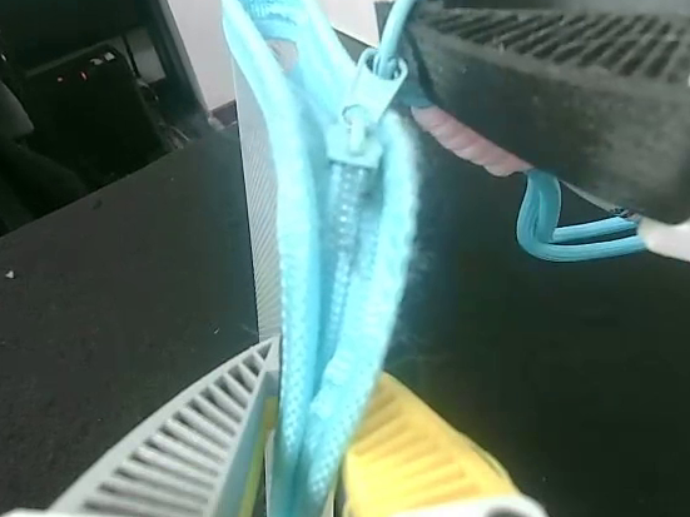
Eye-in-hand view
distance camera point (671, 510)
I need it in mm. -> It's roughly 235 mm from the lens.
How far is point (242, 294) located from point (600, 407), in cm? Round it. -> Straight line: 20 cm.
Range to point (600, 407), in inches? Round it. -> I'd estimate 11 in.
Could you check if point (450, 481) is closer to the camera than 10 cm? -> Yes
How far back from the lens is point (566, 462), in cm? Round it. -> Roughly 25 cm from the viewpoint.
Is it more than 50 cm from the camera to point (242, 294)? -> No
